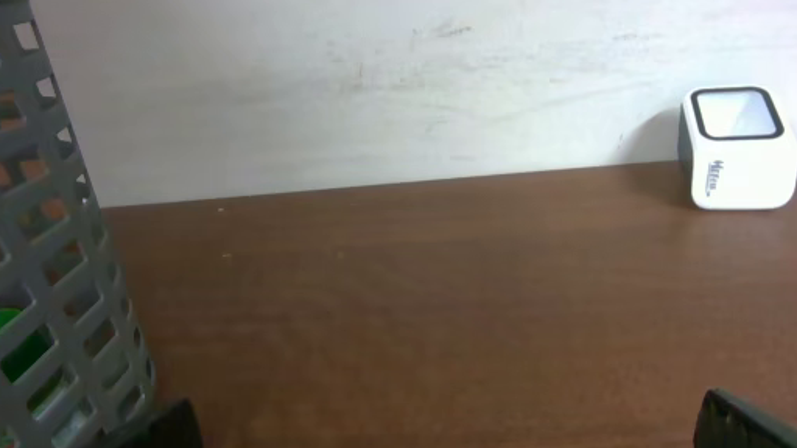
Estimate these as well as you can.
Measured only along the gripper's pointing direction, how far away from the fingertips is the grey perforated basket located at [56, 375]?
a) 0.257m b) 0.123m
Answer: b) 0.123m
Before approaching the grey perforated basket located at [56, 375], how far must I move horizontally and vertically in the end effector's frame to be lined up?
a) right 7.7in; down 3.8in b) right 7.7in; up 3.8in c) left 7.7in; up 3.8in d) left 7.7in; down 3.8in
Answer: d) left 7.7in; down 3.8in
